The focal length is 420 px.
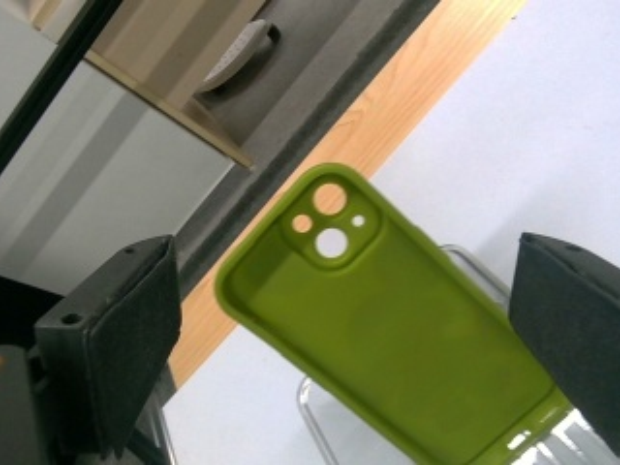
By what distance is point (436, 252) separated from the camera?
0.544ft

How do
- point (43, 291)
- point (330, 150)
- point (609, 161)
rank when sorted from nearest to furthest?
point (609, 161), point (330, 150), point (43, 291)

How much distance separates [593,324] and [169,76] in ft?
4.265

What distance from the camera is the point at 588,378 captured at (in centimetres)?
7.4

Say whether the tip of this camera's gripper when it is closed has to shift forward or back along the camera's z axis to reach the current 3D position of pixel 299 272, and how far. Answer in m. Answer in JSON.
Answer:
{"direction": "forward", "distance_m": 0.059}

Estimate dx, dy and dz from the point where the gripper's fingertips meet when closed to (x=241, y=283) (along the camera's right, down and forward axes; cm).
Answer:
(-3.5, 1.4, 5.8)

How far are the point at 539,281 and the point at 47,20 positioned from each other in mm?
1210

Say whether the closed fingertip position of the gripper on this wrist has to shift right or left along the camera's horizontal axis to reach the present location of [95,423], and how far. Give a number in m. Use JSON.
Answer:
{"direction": "left", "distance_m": 0.042}

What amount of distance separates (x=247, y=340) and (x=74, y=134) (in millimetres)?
1056

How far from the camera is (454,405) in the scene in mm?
189

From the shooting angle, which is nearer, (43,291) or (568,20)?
(568,20)

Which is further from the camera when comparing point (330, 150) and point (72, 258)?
point (72, 258)

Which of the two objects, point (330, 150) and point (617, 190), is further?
point (330, 150)

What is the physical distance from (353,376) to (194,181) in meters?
1.297

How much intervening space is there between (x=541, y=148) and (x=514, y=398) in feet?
0.465

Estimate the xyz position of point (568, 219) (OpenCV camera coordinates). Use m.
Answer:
(0.135, -0.007, 0.221)

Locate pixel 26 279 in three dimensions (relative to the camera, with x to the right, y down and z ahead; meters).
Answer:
(-0.891, 0.149, 1.292)

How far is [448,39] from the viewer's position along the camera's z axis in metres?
0.341

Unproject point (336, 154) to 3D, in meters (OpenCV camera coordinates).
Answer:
(0.023, -0.069, 0.372)

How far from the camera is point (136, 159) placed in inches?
49.09

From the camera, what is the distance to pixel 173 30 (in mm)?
1132

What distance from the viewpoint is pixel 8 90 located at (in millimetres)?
999

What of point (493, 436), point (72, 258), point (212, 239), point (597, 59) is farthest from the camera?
point (212, 239)

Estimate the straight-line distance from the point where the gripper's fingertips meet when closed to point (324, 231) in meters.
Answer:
0.058

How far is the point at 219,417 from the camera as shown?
310 millimetres

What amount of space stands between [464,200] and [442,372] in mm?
118

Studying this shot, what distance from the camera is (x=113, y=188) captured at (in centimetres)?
125.9
